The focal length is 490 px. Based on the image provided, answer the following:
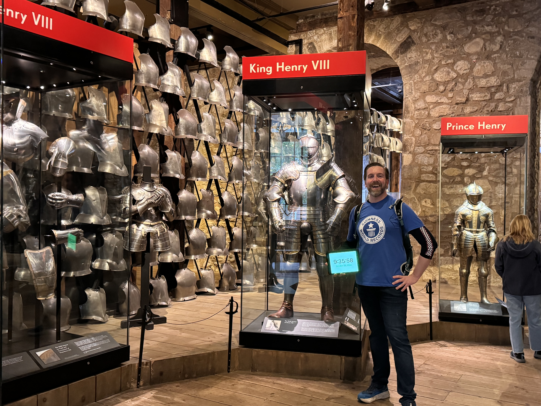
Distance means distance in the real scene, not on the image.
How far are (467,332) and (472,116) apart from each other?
2.55 meters

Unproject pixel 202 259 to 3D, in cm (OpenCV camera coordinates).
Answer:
(-113, 94, 816)

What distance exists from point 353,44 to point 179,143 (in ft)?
8.06

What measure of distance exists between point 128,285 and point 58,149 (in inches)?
41.9

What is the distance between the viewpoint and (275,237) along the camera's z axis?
4105 millimetres

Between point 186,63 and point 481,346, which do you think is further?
point 186,63

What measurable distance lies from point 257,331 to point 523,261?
93.3 inches

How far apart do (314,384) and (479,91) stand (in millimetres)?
5652

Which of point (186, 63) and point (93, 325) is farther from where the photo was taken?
point (186, 63)

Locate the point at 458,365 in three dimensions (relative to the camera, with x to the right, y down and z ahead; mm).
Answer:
(1616, 1392, 4176)

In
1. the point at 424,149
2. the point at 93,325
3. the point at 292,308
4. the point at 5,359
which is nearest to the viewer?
the point at 5,359

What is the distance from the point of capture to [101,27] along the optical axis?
3252 millimetres

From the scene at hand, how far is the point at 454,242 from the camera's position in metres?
5.42

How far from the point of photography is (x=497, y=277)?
5.31 metres

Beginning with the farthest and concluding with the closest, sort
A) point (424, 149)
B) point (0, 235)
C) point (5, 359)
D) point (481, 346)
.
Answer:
point (424, 149)
point (481, 346)
point (5, 359)
point (0, 235)

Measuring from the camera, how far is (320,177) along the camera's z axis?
3.98m

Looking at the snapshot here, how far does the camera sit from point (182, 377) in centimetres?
367

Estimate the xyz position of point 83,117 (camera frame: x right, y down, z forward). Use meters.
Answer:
(-1.30, -0.60, 3.38)

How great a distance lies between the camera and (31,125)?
312cm

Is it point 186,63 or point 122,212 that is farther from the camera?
point 186,63

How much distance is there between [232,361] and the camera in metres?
3.88

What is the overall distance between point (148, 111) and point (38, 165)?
233 cm

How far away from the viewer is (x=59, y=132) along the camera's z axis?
10.7 feet
